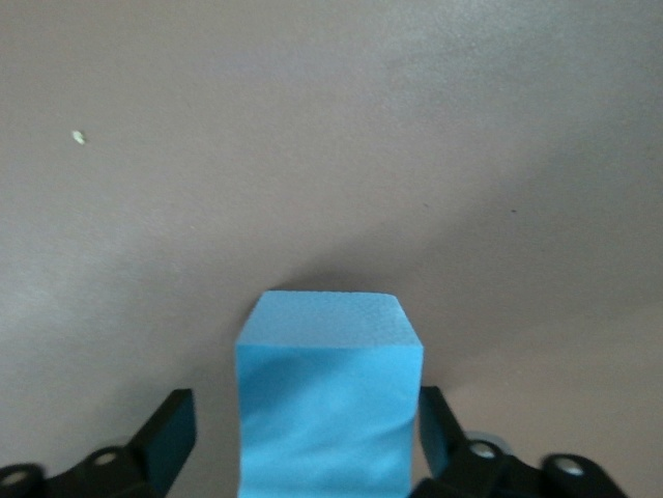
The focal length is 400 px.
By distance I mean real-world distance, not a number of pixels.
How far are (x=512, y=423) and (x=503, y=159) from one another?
0.405ft

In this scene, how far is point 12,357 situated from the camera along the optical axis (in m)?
0.18

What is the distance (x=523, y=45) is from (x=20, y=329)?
0.809 feet

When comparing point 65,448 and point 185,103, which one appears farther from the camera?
point 65,448

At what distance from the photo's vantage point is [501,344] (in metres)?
0.18

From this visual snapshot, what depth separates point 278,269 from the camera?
0.17 m

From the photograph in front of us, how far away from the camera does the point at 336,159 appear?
0.17 m

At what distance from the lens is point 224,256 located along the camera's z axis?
17.3cm

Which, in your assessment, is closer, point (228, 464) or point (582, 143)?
point (582, 143)

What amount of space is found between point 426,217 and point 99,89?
0.469ft

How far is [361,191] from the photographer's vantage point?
0.553 ft

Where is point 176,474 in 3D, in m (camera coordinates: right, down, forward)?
(-0.053, 0.075, 0.132)

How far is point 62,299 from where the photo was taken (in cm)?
17.5

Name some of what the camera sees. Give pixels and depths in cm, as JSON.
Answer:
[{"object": "blue block", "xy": [329, 405], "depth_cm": 12.6}]

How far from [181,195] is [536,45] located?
0.514 ft

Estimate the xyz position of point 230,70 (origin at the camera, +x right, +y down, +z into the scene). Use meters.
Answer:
(-0.041, -0.072, 0.159)

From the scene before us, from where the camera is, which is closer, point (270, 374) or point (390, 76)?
point (270, 374)

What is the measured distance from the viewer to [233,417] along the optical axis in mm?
184
